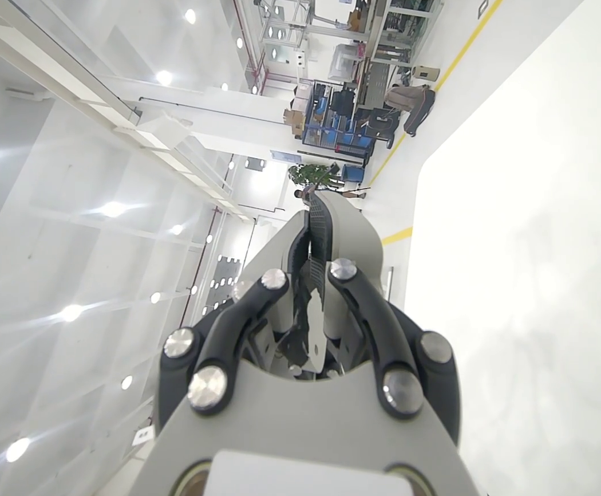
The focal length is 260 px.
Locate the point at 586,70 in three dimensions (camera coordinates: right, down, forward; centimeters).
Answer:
(32.5, -20.0, 25.0)

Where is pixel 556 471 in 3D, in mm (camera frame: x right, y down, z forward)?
(237, 202, 262)

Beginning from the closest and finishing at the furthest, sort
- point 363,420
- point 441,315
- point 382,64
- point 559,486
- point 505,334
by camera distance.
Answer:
point 363,420 < point 559,486 < point 505,334 < point 441,315 < point 382,64

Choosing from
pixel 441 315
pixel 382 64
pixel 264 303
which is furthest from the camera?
pixel 382 64

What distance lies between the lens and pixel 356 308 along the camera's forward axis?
8.1 cm

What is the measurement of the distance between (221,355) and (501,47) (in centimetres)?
221.4

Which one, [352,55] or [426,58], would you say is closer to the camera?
[426,58]

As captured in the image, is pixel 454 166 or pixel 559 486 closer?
pixel 559 486

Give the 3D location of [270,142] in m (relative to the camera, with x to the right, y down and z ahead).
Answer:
(-0.577, -2.063, 4.670)

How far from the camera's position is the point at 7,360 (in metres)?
4.074

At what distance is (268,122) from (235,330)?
522.7cm

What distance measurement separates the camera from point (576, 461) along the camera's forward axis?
246 millimetres

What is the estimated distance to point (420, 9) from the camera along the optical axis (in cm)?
264.9

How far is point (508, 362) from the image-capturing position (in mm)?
333

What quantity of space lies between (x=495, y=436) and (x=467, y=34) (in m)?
2.658

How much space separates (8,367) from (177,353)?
6.015 metres

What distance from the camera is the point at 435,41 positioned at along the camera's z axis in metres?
2.394

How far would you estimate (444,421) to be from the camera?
0.064 m

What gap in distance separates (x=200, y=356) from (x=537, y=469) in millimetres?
384

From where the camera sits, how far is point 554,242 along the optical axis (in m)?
0.281

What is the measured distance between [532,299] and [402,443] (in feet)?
1.158

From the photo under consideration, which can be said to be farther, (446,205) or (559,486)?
(446,205)

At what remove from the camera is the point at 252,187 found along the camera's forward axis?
760.5 centimetres
